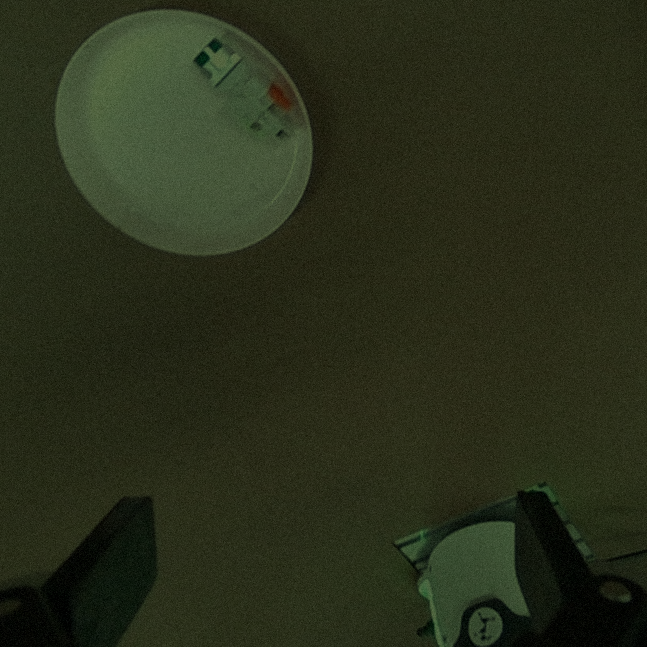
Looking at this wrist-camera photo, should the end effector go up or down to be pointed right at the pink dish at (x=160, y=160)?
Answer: Up
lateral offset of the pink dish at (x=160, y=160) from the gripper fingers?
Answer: Left: 6.2 inches
